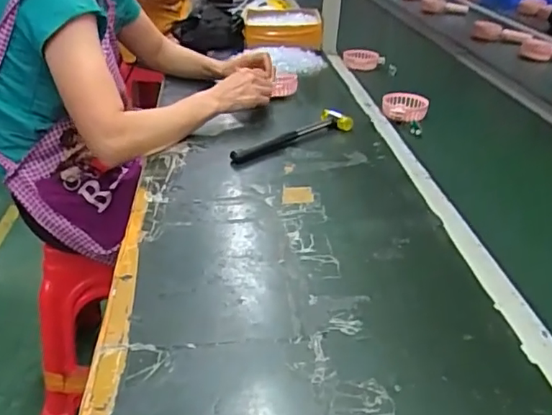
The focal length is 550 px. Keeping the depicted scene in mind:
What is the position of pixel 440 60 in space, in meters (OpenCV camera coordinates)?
(0.394, -0.354, 1.321)

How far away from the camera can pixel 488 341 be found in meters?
0.51

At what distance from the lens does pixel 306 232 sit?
0.68m

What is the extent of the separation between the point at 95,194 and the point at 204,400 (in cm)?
57.5

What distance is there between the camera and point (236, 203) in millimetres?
735

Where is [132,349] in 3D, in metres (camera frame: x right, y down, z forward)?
(-0.135, 0.134, 0.514)

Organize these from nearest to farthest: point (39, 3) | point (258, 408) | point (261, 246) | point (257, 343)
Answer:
point (258, 408) → point (257, 343) → point (261, 246) → point (39, 3)

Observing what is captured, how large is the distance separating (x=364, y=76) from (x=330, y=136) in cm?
47.7

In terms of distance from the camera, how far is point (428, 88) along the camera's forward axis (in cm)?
130.6

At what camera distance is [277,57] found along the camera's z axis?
47.84 inches

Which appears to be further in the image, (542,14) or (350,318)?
(542,14)

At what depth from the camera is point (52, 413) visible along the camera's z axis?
1.22m

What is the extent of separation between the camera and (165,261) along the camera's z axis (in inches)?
24.50

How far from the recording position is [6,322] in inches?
56.37

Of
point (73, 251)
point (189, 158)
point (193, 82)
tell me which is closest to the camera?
point (189, 158)

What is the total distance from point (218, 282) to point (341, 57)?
0.86 metres

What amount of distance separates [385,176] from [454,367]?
1.174 feet

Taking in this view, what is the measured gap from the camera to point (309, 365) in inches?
19.44

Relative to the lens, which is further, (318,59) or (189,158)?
(318,59)

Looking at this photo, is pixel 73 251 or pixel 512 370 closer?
pixel 512 370

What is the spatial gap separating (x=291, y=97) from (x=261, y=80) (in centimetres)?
9.2

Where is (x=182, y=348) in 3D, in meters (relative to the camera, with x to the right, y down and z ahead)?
(-0.088, 0.133, 0.515)

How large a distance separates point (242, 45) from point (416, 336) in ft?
3.20
